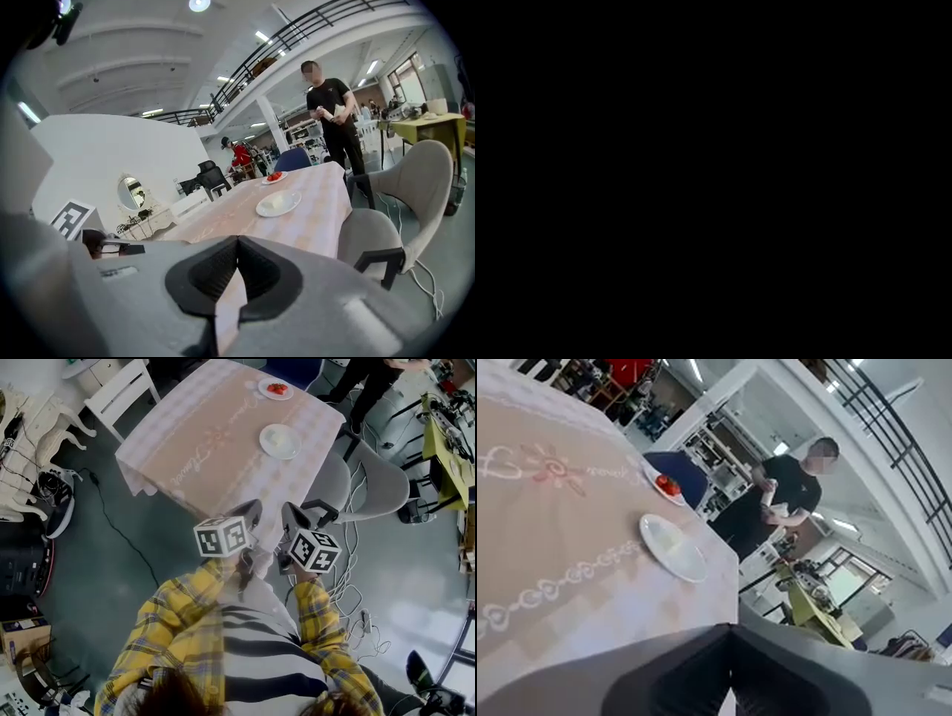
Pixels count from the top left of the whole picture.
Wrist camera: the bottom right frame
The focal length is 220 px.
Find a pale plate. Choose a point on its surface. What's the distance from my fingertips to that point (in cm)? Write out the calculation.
Where the fingertips would meet: pixel (746, 619), depth ~ 11.0 cm
Pale plate: pixel (673, 548), depth ~ 38.5 cm
Ahead = object depth - fingertip depth = 38.5 - 11.0 = 27.5 cm
Right of the fingertips ~ -11.1 cm
Down from the fingertips ~ 0.2 cm
Distance = sqrt(ahead**2 + right**2 + down**2) = sqrt(27.5**2 + (-11.1)**2 + 0.2**2) = 29.7 cm
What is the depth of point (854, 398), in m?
2.941
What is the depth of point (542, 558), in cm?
15.2
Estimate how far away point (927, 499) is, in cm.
301.7
